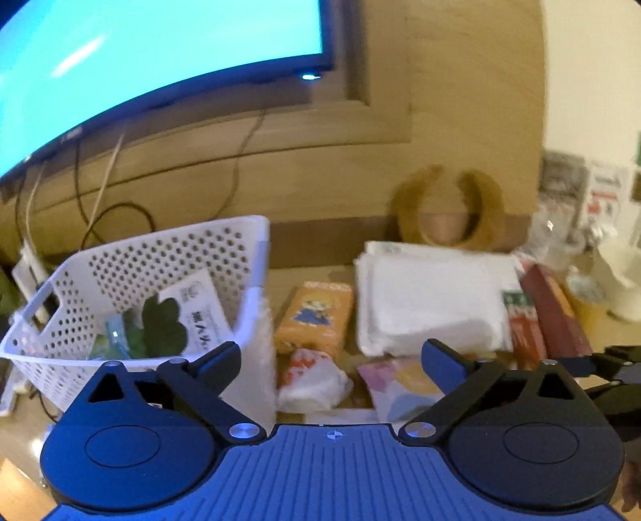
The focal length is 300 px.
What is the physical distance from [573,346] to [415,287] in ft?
0.705

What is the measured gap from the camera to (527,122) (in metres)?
0.366

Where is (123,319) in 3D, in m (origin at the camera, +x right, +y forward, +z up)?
(-0.273, 0.318, -0.066)

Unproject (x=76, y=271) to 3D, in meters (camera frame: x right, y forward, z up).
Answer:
(-0.360, 0.304, -0.003)

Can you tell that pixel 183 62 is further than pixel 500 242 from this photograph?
No

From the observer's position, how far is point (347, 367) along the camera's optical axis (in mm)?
338

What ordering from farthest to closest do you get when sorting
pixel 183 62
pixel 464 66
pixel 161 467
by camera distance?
pixel 464 66 > pixel 183 62 > pixel 161 467

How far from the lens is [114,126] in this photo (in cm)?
38.0

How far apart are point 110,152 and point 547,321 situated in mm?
747

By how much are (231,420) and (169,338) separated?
304 mm

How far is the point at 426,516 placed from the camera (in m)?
0.034

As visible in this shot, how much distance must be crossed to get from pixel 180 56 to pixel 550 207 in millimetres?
703

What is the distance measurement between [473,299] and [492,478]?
0.328 m

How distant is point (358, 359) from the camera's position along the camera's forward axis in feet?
1.138

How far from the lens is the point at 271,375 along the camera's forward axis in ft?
0.953

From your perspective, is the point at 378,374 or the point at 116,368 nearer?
the point at 116,368

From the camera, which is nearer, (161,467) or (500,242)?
(161,467)

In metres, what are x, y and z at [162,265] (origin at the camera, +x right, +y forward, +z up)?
(-0.215, 0.334, 0.005)

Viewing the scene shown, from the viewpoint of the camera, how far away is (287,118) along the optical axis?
1.277 ft

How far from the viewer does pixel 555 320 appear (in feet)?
0.976

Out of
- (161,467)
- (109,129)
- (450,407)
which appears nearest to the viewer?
(161,467)

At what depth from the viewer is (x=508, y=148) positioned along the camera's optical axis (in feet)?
1.293

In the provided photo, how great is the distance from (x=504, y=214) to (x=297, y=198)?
0.336 meters
